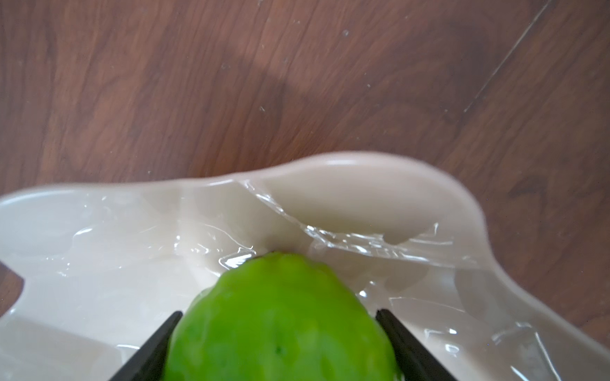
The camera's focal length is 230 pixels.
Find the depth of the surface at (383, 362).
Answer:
0.068 m
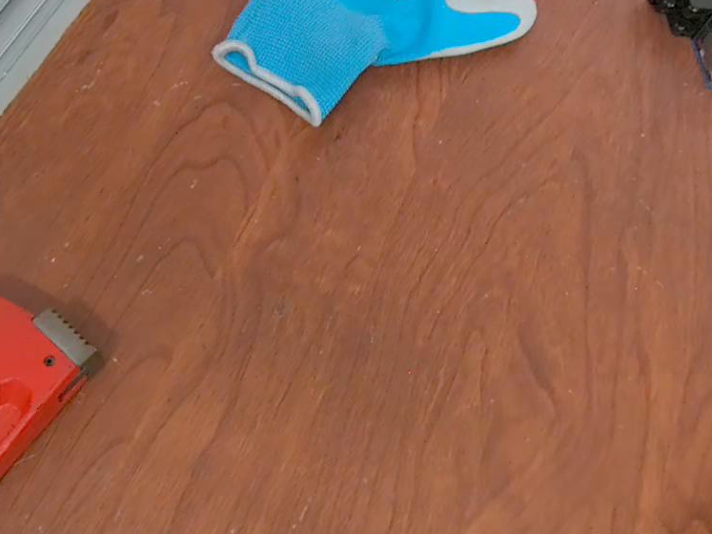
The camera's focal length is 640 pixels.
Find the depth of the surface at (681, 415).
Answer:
0.299 m
